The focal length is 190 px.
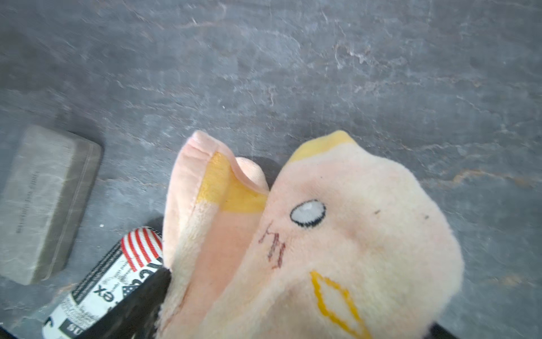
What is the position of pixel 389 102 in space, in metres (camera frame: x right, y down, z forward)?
(0.141, -0.070, 0.215)

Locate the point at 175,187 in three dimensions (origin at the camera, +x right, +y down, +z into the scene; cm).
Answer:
(-4.8, 0.9, 10.1)

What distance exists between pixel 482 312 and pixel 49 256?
48.6 cm

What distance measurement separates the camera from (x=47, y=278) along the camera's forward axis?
242 mm

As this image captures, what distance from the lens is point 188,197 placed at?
10.0 cm

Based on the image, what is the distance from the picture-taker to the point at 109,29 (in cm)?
24.3

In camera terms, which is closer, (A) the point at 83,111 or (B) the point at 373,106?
(B) the point at 373,106

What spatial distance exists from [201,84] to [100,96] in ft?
0.440

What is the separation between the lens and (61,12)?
248mm

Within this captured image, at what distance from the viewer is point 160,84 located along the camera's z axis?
9.28 inches

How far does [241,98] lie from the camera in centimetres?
22.8

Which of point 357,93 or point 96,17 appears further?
point 96,17

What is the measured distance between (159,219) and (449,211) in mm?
335

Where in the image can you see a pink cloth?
(322, 250)

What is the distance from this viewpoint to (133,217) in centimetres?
23.5

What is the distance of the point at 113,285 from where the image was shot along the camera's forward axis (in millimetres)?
199

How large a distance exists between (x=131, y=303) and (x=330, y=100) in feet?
0.753

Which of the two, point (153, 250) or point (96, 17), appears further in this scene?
point (96, 17)
